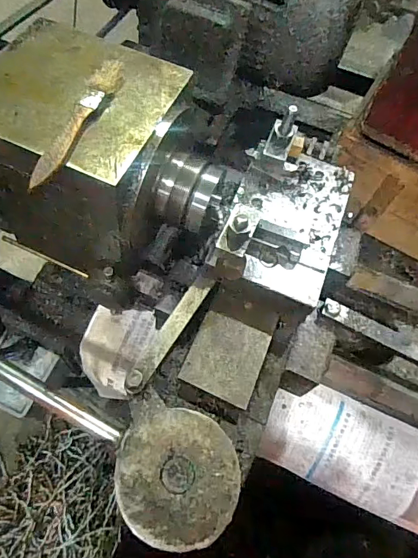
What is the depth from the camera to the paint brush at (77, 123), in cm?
36.4
